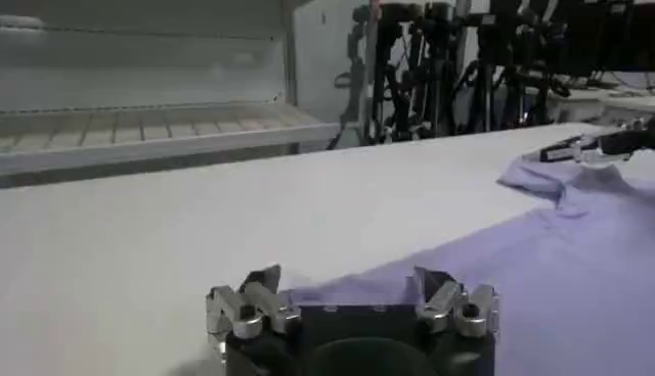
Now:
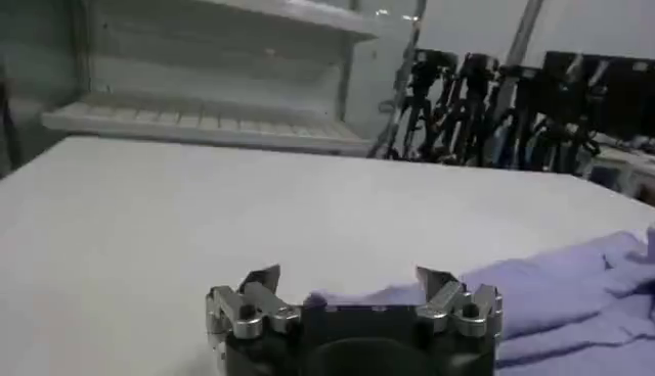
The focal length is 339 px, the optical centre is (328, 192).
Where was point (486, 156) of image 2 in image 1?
[457, 118]
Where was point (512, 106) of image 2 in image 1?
[475, 59]
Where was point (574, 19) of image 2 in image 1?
out of view
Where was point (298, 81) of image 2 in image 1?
[235, 65]
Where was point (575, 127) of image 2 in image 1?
[539, 72]
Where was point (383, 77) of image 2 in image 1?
[333, 46]
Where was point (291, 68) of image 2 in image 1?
[223, 51]
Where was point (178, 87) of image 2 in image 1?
[78, 95]
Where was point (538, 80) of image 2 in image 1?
[501, 25]
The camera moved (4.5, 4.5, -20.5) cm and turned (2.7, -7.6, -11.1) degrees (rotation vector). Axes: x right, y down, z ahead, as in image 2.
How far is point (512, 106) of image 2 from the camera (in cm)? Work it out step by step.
Match in image 1: (475, 59)
Lens distortion: small
Without the rotation = (475, 59) rotated by (-2.7, 7.6, 11.1) degrees = (552, 105)
Disparity in x = 552 - 512 = 40 px
Pixels from centre = 552 - 328 = 224 px
Depth = (focal length × move right - pixels from centre × move ahead) / disparity = (339 × 4.5 - 224 × (-20.5)) / 40 = (1525.5 - (-4592)) / 40 = 6117.5 / 40 = 152.9 cm
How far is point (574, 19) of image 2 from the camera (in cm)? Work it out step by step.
Match in image 1: out of view, so can't triangulate
Depth by eye ≈ 189.2 cm
